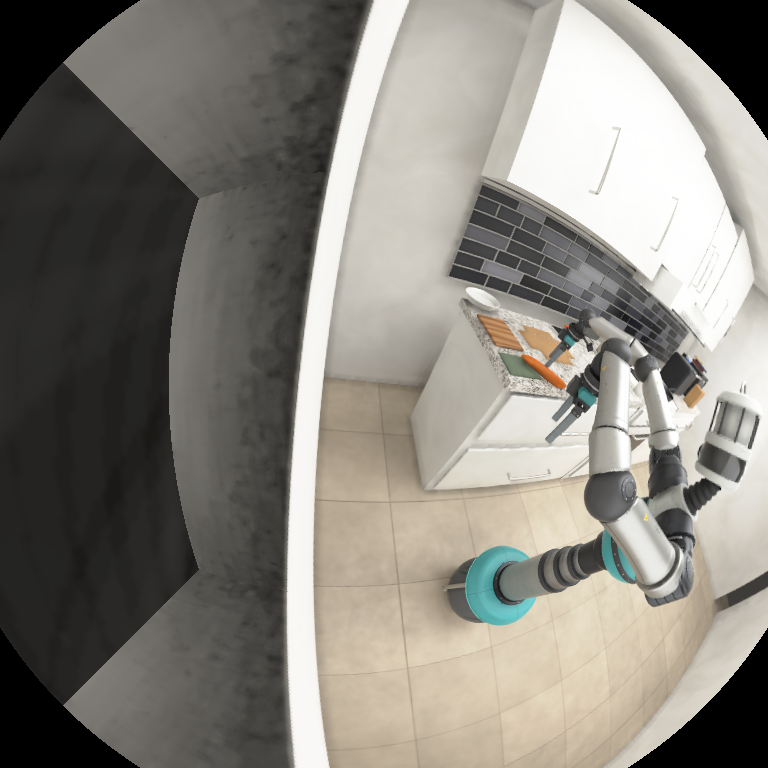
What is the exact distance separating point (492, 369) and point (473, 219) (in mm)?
784

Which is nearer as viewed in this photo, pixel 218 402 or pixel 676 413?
pixel 218 402

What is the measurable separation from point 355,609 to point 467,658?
2.067 feet

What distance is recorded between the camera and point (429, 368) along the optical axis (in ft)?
6.370

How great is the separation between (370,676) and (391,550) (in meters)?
0.667

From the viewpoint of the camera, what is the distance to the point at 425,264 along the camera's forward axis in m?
1.378

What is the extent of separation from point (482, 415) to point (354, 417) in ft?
3.036

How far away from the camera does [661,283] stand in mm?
908

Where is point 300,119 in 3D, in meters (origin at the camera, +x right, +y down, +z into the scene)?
(-0.062, -0.196, 0.128)

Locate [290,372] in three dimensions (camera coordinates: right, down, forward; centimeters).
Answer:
(-14.2, -1.7, 39.9)

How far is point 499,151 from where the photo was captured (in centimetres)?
72.0

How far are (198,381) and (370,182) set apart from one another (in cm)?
133.6

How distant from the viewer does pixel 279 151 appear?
11.8 centimetres

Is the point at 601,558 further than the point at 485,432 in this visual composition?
No

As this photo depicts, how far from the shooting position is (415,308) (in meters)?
1.578

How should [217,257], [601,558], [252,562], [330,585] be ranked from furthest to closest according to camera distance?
1. [330,585]
2. [601,558]
3. [252,562]
4. [217,257]

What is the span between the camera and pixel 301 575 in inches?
1.24

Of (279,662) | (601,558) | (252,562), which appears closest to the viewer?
(252,562)

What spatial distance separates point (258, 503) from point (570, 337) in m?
0.989

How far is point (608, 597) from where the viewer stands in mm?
1020

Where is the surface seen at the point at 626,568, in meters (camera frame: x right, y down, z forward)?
(0.550, 0.418, 0.342)

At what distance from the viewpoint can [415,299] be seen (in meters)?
1.534
